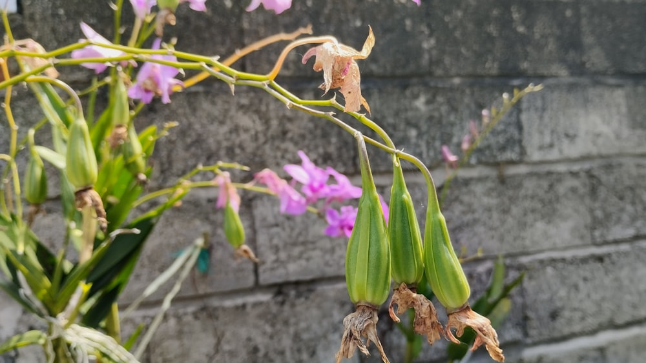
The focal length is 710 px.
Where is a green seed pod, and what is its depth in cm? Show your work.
Pixel: (367, 244)
Opposite edges: (360, 134), (370, 304)
Apparent span = √((370 - 360)² + (304 - 134)²) = 170 px
Real span ≈ 7.0 cm
Distance from the camera = focal length × real span / apparent span = 710 × 7.0 / 170 = 29.2 cm
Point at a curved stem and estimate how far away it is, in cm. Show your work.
Pixel: (61, 86)
Opposite edges: (33, 75), (82, 104)
Apparent span = √((82 - 33)² + (104 - 75)²) = 57 px
Real span ≈ 2.5 cm
Distance from the camera = focal length × real span / apparent span = 710 × 2.5 / 57 = 31.1 cm
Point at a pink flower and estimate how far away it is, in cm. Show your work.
Pixel: (155, 79)
Opposite edges: (142, 101), (169, 55)
Apparent span = √((169 - 142)² + (101 - 55)²) = 53 px
Real span ≈ 3.1 cm
Distance from the camera = focal length × real span / apparent span = 710 × 3.1 / 53 = 41.5 cm
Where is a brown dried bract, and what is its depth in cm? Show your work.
Pixel: (342, 69)
Opposite edges: (330, 42), (358, 110)
Apparent span = √((358 - 330)² + (110 - 42)²) = 74 px
Real span ≈ 3.1 cm
Distance from the camera = focal length × real span / apparent span = 710 × 3.1 / 74 = 29.7 cm
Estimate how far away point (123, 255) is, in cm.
40.9
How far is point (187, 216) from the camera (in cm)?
60.6
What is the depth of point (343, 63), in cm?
29.9
